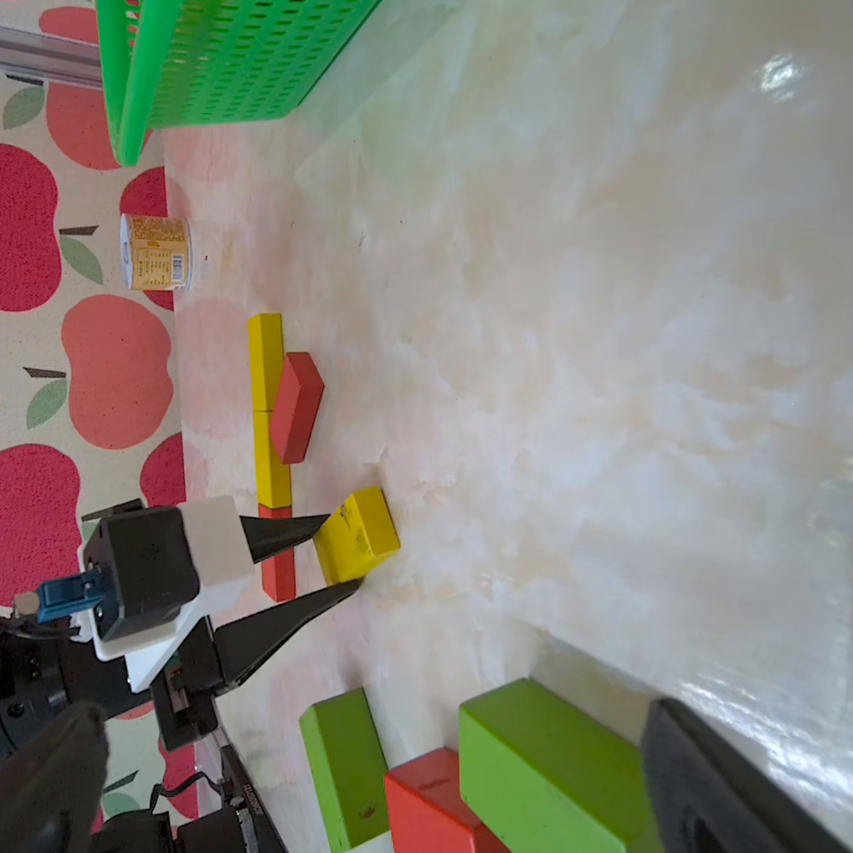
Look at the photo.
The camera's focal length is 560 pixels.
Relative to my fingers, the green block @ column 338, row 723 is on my left.
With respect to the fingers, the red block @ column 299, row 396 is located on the left.
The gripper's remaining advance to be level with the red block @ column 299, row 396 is 224mm.
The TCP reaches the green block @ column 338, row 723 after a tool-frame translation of 16mm left, 171mm down and 128mm forward.
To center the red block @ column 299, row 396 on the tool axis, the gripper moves 40mm left and 44mm down.
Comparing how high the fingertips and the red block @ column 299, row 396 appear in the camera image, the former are lower.
